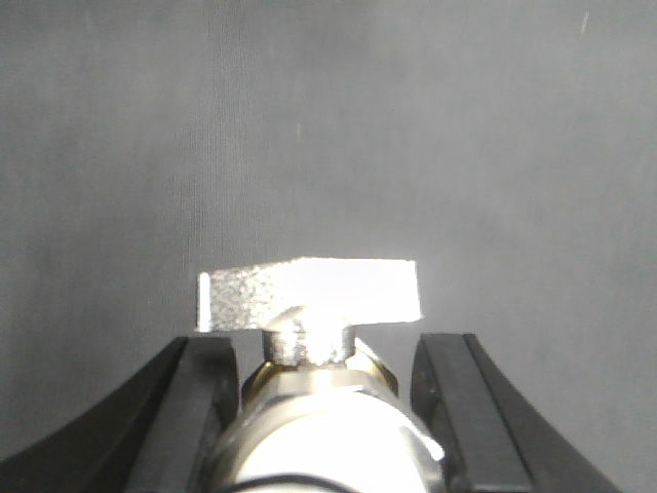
**Question:** Estimate depth: the silver-handled valve near (308, 293).
**Answer:** 10.4 cm.

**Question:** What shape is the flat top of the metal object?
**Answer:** Roughly a long rectangle

**Question:** Camera distance of pixel (301, 50)?
**Answer:** 58.1 cm.

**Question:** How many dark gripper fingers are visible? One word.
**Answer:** Two

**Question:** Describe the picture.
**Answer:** A shiny silver metal fitting with a flat handle sits between two dark gripper fingers above a plain grey surface.

